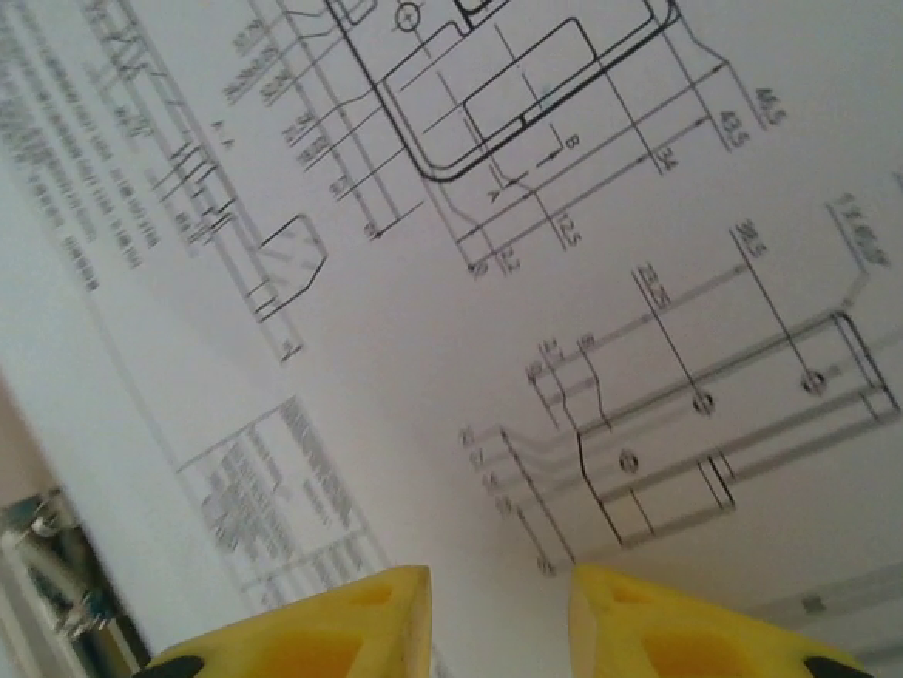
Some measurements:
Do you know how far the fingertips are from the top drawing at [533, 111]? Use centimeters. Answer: 7.3 cm.
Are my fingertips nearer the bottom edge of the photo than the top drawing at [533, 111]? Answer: Yes.
